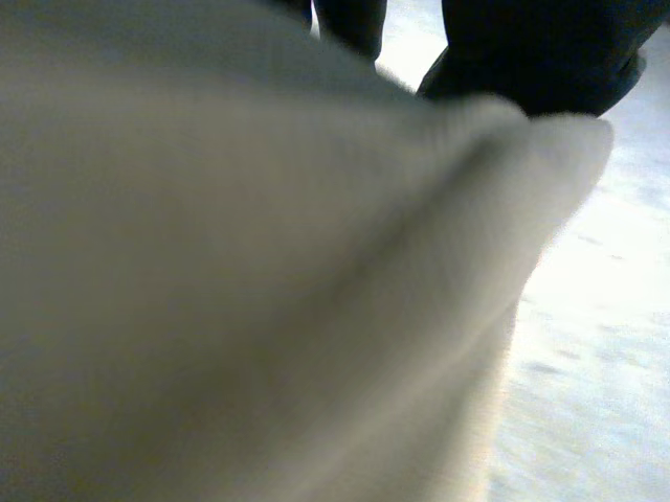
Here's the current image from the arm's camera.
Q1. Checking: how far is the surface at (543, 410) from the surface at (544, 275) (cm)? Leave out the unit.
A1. 23.8

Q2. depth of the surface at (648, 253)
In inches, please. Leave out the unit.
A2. 32.5

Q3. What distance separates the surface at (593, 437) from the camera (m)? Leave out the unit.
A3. 0.628

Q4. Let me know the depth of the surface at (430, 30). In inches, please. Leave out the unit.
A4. 43.5

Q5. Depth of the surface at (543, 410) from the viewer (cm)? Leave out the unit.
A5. 62.8

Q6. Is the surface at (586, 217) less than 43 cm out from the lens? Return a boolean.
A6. false

